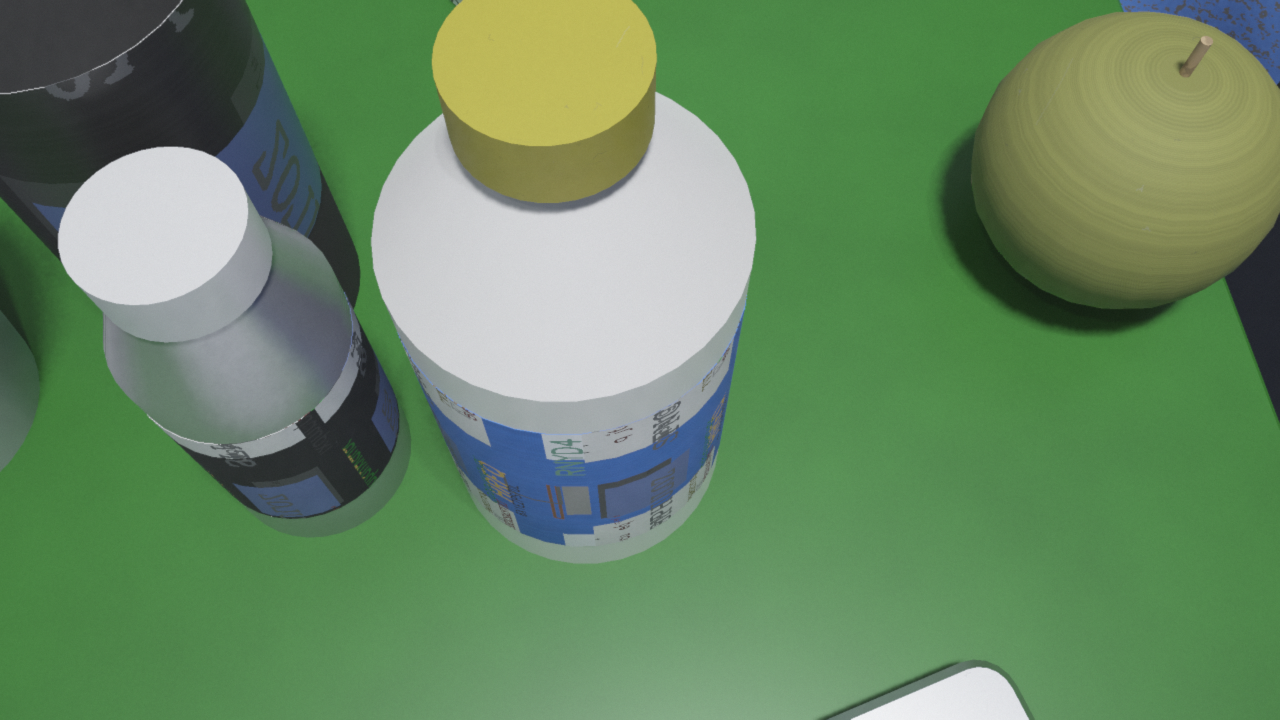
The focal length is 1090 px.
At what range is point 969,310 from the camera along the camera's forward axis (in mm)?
286

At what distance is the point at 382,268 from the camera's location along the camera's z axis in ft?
0.584

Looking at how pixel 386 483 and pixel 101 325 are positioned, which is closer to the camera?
pixel 386 483

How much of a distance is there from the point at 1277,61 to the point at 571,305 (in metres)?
1.374

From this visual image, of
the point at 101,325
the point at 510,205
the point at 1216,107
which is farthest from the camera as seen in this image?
the point at 101,325

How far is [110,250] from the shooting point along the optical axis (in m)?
0.173

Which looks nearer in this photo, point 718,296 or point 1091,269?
point 718,296

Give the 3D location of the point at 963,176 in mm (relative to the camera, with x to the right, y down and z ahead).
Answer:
(90, -51, 305)

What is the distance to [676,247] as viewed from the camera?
166 mm

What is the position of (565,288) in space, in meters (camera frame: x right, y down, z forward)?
(-0.011, -0.011, 0.161)

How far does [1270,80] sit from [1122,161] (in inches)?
1.68

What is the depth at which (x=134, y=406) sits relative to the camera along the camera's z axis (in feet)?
0.901

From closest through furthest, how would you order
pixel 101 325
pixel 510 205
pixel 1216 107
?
pixel 510 205, pixel 1216 107, pixel 101 325

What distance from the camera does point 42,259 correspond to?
293mm

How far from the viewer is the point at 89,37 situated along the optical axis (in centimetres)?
17.0

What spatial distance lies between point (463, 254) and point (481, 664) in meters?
0.120

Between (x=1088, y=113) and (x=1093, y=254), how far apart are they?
0.031 meters

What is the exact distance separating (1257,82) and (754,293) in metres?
0.124

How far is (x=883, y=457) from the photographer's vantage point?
0.269 metres

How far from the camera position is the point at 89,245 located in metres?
0.174

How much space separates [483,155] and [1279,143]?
0.188m

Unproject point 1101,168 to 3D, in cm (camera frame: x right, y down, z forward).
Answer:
(10.0, -4.2, 23.7)
